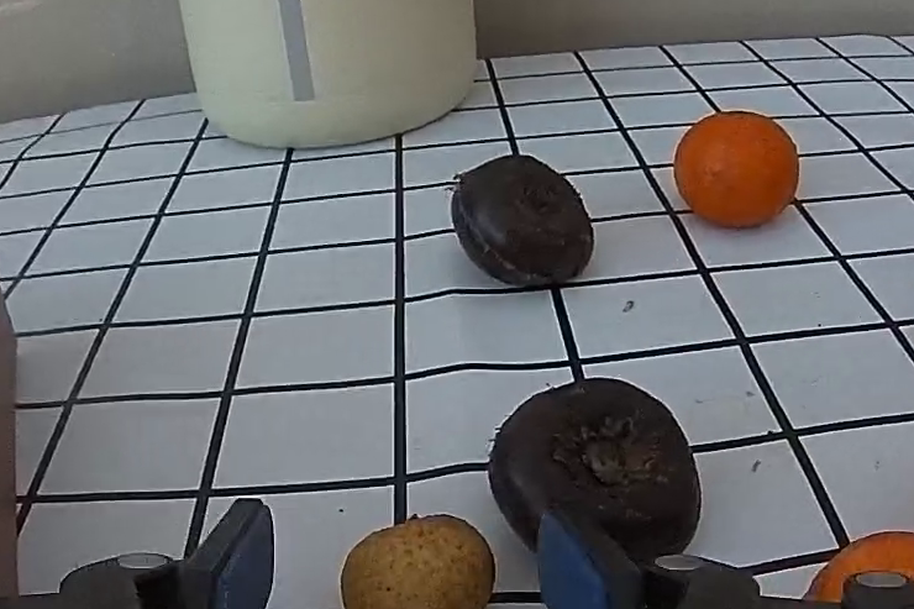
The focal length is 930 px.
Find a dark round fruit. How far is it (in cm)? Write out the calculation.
Pixel: (594, 447)
Edge pixels: (491, 451), (698, 480)
Size in the image = sqrt((698 - 491)**2 + (480 - 451)**2) = 209 px
Actual size ~ 4.2 cm
Distance = focal length * actual size / size in the image = 930 * 4.2 / 209 = 18.7 cm
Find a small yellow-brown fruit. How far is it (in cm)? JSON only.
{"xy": [416, 581], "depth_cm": 15.7}
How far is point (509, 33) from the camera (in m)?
0.50
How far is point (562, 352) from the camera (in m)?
0.25
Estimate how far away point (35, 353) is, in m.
0.27
